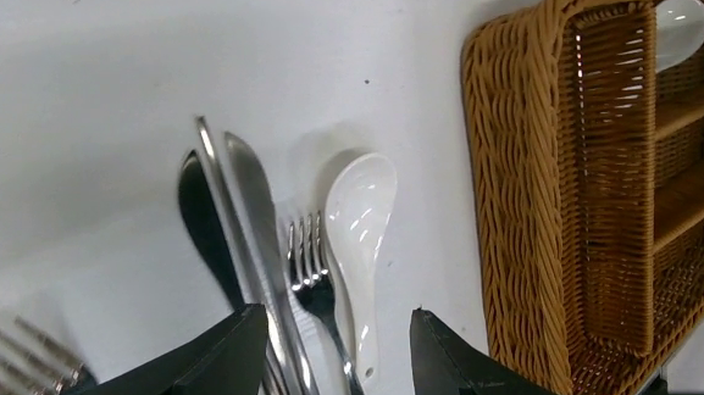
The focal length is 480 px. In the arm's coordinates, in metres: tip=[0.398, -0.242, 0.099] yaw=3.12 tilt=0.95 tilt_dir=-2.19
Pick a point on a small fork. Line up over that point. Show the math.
Small fork: pixel (309, 272)
Going straight down, the gripper lands at: (226, 279)
Error right in the picture ≈ 0.043 m
Error up in the picture ≈ 0.000 m
Picture right, in the arm's axes = (cos(yaw), sin(yaw)) = (cos(3.12), sin(3.12)) = (-1.000, 0.022)
Picture up, in the arm's axes = (-sin(yaw), cos(yaw)) = (-0.022, -1.000)
Move = error right × picture right + error up × picture up = 0.043 × (-1.000, 0.022) + 0.000 × (-0.022, -1.000) = (-0.043, 0.001) m
Target = tip + move = (0.398, -0.242) + (-0.043, 0.001) = (0.355, -0.241) m
Distance to move = √((-0.043)² + 0.001²) = 0.043 m
Lined up before moving (within 0.02 m)? 0.043 ≥ 0.02, so no
